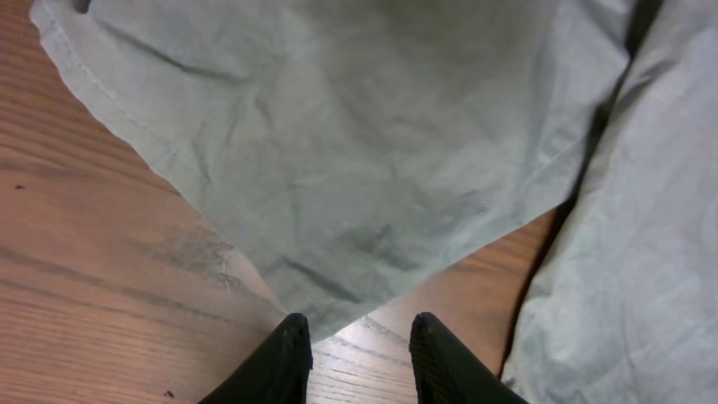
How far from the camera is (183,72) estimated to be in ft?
0.647

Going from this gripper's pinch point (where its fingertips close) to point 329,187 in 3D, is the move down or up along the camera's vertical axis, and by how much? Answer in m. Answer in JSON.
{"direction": "up", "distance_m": 0.042}

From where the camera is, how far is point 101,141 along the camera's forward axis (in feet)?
0.673

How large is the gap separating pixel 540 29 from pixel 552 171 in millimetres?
81

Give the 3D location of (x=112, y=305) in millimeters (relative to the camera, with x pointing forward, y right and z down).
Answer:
(234, -161, 67)

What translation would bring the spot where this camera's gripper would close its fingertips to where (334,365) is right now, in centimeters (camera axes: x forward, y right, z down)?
(15.8, -1.8, 8.0)

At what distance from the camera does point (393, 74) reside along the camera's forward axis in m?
0.202

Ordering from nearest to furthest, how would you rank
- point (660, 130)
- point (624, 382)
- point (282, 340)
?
point (282, 340) < point (660, 130) < point (624, 382)

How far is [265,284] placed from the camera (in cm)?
23.4

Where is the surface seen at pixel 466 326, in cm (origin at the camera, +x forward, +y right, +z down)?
(24.9, 7.1, 8.5)

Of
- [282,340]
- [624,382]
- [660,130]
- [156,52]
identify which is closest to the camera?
[282,340]

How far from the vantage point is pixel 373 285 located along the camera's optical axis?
238 mm

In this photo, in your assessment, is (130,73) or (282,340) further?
(130,73)

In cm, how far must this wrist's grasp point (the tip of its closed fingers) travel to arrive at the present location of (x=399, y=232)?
13.6

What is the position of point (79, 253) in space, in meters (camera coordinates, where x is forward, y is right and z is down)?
(0.223, -0.175, 0.031)

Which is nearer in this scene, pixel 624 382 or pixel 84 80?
pixel 84 80

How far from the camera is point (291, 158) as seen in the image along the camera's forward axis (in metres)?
0.213

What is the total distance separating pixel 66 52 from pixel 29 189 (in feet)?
0.274

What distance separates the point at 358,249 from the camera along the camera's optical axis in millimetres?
230

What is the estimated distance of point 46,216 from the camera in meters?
0.216

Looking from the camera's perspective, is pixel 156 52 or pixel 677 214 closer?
pixel 156 52

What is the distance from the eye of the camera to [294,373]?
7.7 centimetres

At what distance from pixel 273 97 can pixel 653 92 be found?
22.0cm

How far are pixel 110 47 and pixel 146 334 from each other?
7.00 inches

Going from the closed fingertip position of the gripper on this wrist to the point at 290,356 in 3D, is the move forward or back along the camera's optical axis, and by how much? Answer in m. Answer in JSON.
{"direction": "back", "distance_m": 0.023}

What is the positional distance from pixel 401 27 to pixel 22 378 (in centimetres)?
33.4

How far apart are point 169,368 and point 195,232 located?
10.4cm
